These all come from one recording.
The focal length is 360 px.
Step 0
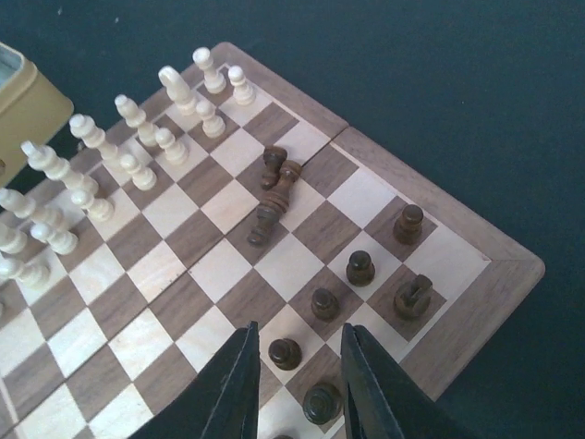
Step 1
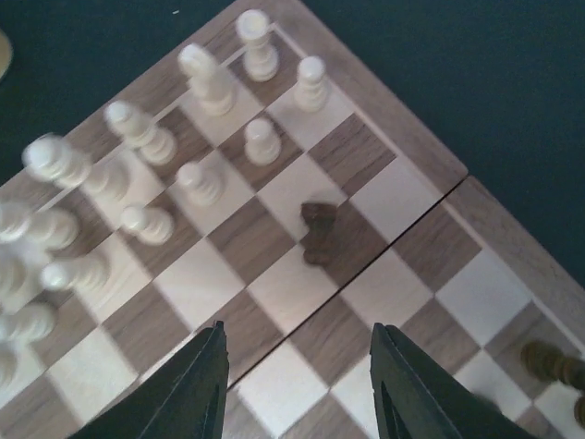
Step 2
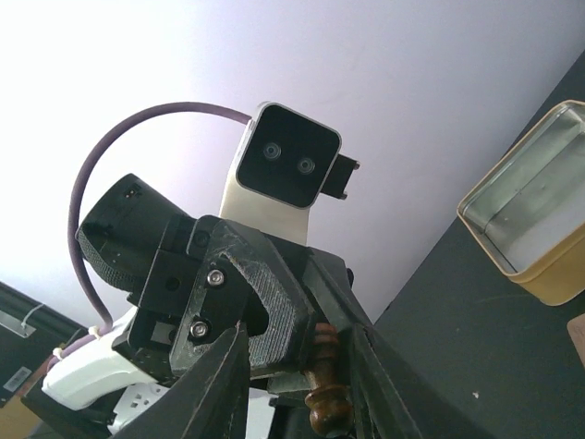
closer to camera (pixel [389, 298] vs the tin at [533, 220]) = The tin at [533, 220]
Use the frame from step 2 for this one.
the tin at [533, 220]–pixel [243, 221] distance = 42.1 centimeters
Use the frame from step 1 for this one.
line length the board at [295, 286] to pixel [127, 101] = 12.3 centimeters
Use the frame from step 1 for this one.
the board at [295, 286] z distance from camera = 16.1 centimeters
